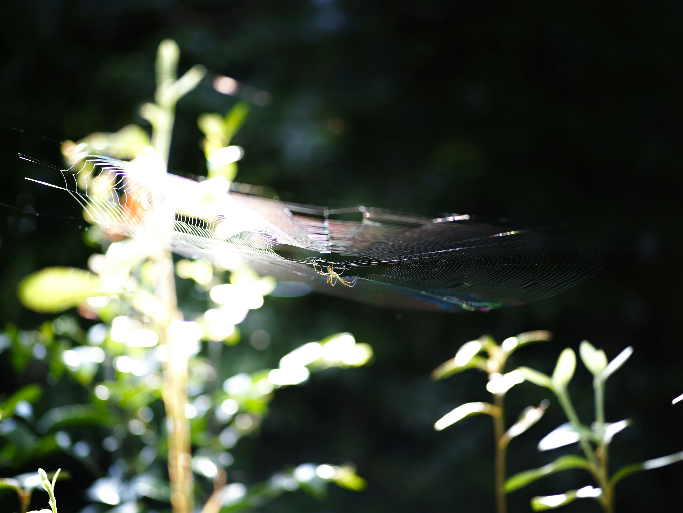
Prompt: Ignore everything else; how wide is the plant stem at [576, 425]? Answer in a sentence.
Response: Edge to edge, the plant stem at [576, 425] spans 0.3 centimeters.

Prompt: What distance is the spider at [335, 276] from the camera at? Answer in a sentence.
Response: The distance between the lens and the spider at [335, 276] is 25.6 centimeters.

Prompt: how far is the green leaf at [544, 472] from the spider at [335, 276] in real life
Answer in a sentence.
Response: The vector from the spider at [335, 276] to the green leaf at [544, 472] has a length of 11.7 centimeters.

